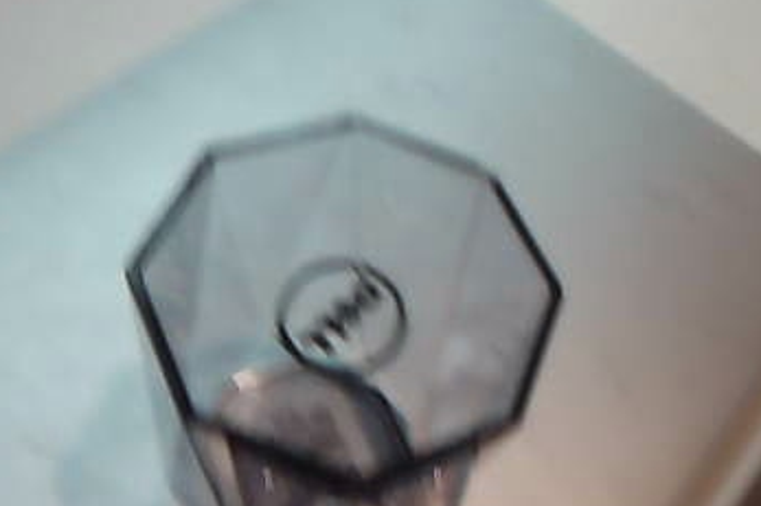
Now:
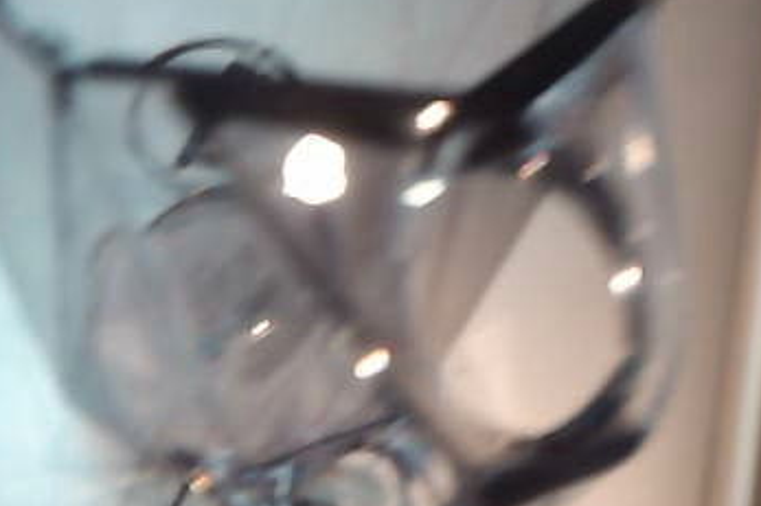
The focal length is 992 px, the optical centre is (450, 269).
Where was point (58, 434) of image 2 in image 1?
[160, 497]
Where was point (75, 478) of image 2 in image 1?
out of view
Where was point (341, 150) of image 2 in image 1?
[290, 481]
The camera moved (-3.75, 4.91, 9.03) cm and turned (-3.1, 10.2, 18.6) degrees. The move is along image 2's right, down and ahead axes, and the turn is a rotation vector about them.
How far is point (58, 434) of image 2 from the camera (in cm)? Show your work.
In image 1: (160, 497)
Lens distortion: small
Without the rotation = (160, 497) rotated by (3.1, -10.2, -18.6) degrees = (51, 568)
Shift in y = 568 - 434 = 134 px
Pixels from centre = 568 - 269 = 299 px
Depth = (focal length * move down - pixels from centre * move ahead) / shift = (992 * 4.91 - 299 * 9.03) / 134 = (4870.72 - 2699.97) / 134 = 2170.75 / 134 = 16.2 cm
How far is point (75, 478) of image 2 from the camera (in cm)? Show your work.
In image 1: out of view, so can't triangulate
Depth by eye ~ 16.3 cm
